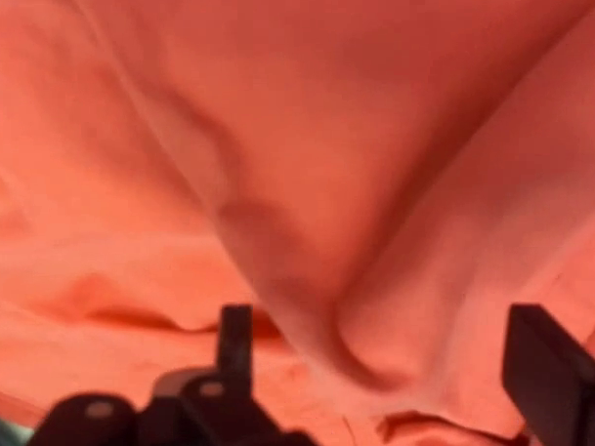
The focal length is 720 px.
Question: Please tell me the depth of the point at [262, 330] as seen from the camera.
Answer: Approx. 22.6 centimetres

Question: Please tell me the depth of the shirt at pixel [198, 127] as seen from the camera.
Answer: Approx. 17.1 centimetres

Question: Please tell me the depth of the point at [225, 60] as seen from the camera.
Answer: Approx. 17.0 centimetres

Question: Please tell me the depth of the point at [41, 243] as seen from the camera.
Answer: Approx. 20.5 centimetres

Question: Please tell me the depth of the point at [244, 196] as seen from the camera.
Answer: Approx. 17.9 centimetres

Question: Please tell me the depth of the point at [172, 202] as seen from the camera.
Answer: Approx. 19.5 centimetres

